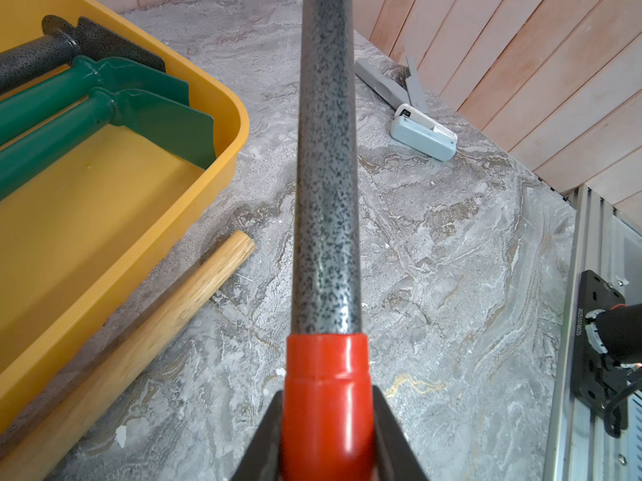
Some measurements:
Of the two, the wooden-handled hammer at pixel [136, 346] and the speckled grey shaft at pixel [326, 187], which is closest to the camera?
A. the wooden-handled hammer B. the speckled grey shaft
B
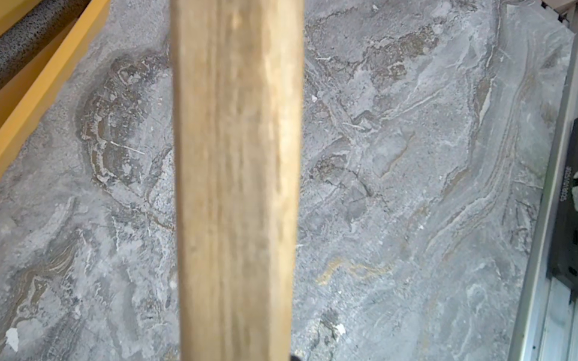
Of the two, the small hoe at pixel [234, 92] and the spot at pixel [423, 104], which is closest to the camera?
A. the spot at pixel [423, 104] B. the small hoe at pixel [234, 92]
B
